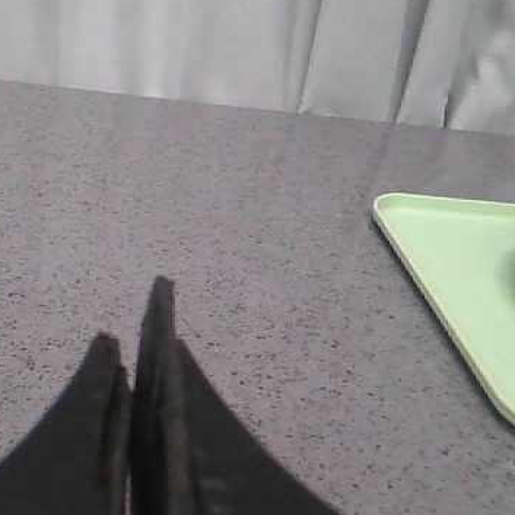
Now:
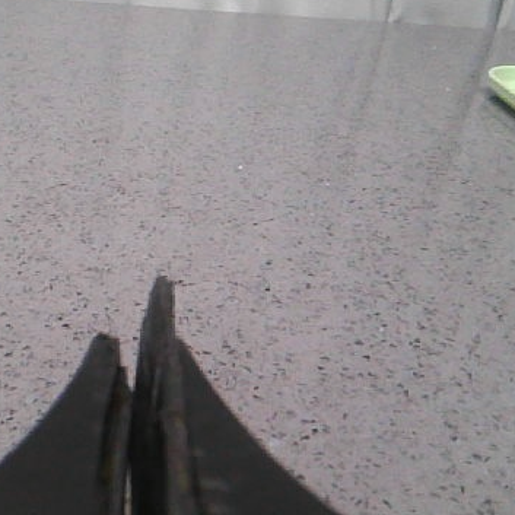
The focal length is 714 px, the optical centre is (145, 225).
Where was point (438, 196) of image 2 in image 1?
[308, 362]
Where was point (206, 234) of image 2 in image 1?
hidden
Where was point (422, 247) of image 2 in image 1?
[285, 430]
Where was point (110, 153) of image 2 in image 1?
[22, 308]
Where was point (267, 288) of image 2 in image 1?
hidden
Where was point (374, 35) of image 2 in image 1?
[283, 130]
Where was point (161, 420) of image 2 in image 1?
on the gripper
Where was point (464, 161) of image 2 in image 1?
[338, 313]
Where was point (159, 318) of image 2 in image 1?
on the gripper
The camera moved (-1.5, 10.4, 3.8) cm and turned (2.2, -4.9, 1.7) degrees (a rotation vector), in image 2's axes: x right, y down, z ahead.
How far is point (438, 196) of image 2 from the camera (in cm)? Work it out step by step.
In image 1: (308, 362)
Lens distortion: small
Corrected for the turn = (308, 362) rotated by (-2.2, 4.9, -1.7) degrees = (380, 388)
Shift in y = 388 − 196 = 192 px
Pixels from centre = 388 − 225 = 163 px
Depth = (focal length × move down − pixels from centre × move ahead) / shift = (714 × 10.4 − 163 × 3.8) / 192 = (7425.6 − 619.4) / 192 = 6806.2 / 192 = 35.4 cm
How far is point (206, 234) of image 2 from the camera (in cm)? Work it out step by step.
In image 1: hidden, so can't triangulate
Depth ≈ 30.9 cm
